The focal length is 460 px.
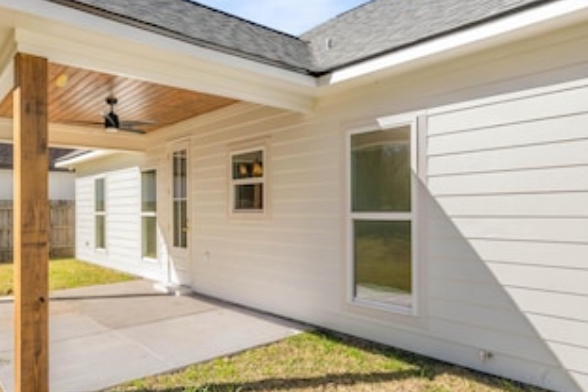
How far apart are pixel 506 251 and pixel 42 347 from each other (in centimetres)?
374

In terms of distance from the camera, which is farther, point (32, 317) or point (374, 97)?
point (374, 97)

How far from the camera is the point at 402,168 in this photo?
15.6 feet

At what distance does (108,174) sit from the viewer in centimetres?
1073

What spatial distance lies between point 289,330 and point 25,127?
3602 millimetres

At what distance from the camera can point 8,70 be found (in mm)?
3660

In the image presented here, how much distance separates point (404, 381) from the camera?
396 centimetres

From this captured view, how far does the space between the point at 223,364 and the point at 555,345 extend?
273 cm

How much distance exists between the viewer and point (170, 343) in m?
4.81

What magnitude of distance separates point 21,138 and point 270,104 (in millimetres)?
2699

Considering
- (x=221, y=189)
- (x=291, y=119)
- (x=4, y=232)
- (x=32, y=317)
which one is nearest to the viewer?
(x=32, y=317)

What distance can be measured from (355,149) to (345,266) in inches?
51.1

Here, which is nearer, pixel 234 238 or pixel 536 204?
pixel 536 204

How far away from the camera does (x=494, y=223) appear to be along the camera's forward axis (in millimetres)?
4086

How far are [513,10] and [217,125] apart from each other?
14.2ft

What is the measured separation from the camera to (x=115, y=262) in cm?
1054

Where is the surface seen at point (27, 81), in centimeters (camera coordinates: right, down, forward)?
(-197, -83, 324)

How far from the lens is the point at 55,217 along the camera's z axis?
12692 mm

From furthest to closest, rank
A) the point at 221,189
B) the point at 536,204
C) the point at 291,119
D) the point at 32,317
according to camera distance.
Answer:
the point at 221,189 > the point at 291,119 > the point at 536,204 > the point at 32,317

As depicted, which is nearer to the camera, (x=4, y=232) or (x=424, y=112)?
(x=424, y=112)

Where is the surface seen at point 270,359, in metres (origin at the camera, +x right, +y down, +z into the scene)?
(-0.25, 1.58, 4.44)

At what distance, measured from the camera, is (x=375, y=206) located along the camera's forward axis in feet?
16.5

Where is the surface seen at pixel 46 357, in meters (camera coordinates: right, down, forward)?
(-1.86, 1.20, 3.27)
